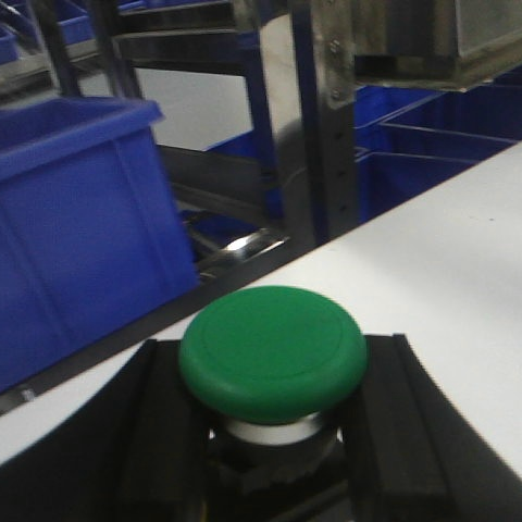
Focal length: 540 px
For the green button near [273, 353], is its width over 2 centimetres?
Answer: Yes
